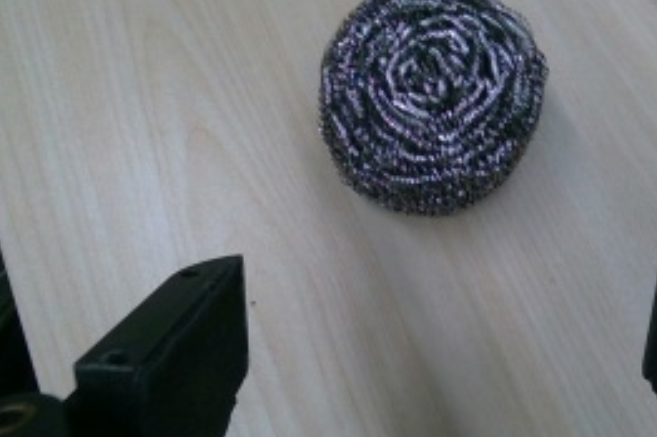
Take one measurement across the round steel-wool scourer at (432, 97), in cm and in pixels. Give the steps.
True size ≈ 5.6 cm
Edge pixels: (328, 45), (526, 144)
Size in pixels = √((526 − 328)² + (144 − 45)²) = 221 px
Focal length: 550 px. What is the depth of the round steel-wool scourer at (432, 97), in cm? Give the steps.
Depth = focal length × true size ÷ size in pixels = 550 × 5.6 ÷ 221 = 13.9 cm
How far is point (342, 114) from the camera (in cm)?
13.5
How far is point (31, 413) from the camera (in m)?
0.062
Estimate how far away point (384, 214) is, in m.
0.164
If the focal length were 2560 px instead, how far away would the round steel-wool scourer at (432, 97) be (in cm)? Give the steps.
Depth = focal length × true size ÷ size in pixels = 2560 × 5.6 ÷ 221 = 64.9 cm
